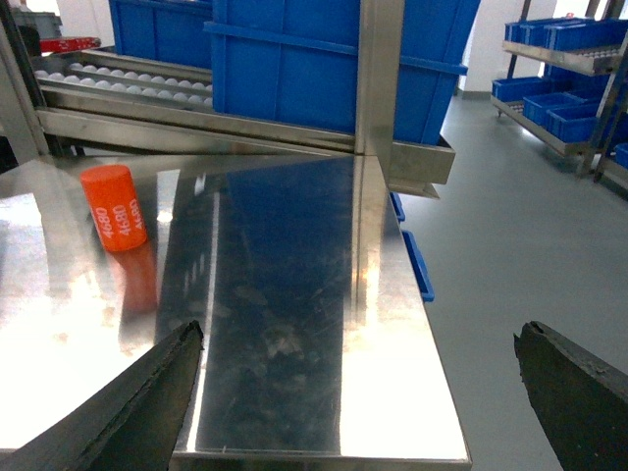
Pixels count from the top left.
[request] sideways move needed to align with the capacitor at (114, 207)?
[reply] 22.8 centimeters left
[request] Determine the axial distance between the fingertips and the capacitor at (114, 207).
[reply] About 28.7 centimeters
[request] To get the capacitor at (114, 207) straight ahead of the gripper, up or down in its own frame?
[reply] Down
